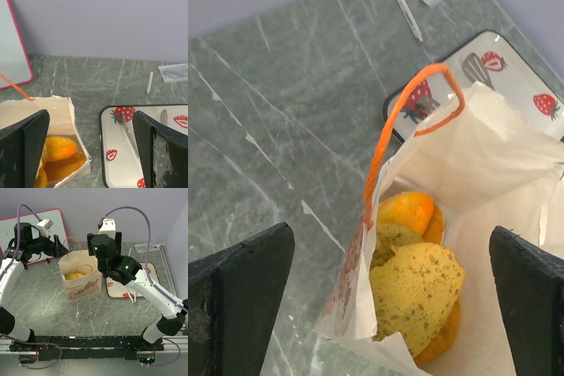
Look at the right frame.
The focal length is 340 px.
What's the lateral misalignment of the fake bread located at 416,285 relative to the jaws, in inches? 0.7 inches to the right
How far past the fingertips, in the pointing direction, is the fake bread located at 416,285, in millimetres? roughly 46 millimetres
